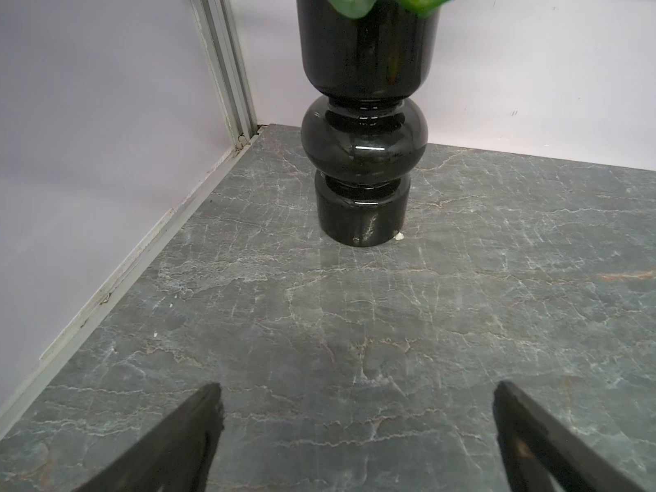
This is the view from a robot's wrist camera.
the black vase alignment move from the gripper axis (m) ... 0.009 to the right and 0.041 up
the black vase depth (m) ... 0.208
